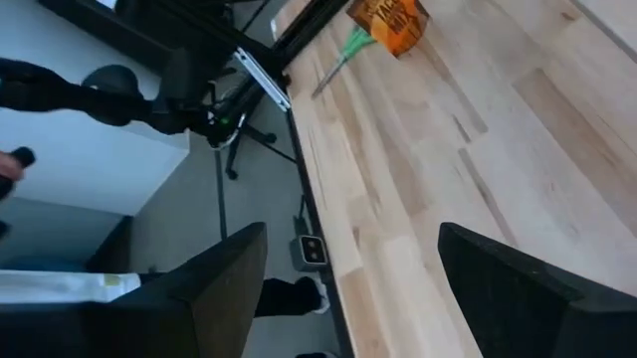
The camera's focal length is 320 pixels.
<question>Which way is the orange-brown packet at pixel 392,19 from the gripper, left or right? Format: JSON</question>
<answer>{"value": "right"}</answer>
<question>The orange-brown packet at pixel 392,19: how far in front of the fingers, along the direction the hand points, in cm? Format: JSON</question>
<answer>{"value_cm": 38.0}</answer>
